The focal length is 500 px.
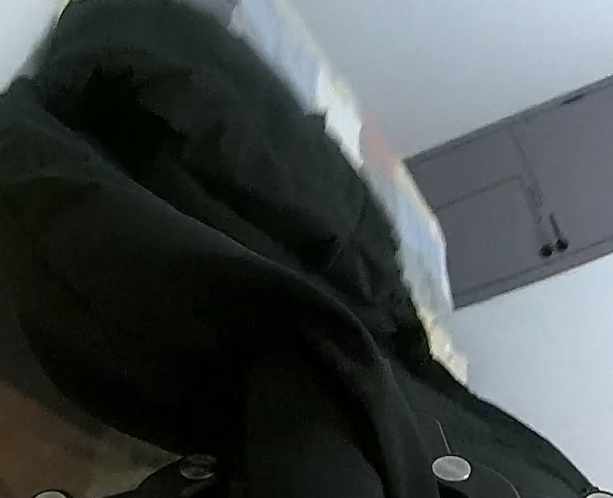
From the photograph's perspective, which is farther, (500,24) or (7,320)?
(500,24)

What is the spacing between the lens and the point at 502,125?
234.1 centimetres

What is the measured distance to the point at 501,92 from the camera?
2240 millimetres

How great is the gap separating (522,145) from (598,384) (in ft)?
4.036

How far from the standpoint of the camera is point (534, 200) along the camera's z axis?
6.497ft

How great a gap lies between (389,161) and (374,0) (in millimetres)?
1046

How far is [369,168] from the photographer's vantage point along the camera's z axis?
44.16 inches

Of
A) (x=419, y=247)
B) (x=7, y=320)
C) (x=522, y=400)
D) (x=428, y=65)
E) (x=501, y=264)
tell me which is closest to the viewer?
(x=7, y=320)

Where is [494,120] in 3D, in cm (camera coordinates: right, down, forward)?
(95.9, -65.7, 236.9)

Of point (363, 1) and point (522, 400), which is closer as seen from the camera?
point (522, 400)

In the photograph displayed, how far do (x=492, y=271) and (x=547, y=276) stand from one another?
24.0 cm

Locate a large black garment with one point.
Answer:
[175, 217]

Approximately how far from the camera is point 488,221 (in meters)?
2.066

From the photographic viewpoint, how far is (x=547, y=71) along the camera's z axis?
2.119 metres

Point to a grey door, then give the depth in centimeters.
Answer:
(595, 177), 185.5 centimeters

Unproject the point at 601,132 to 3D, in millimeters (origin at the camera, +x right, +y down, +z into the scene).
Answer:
(1347, -532, 1957)

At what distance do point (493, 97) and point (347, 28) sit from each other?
81.2cm

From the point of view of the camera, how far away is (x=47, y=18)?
391 mm

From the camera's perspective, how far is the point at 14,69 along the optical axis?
34.5cm
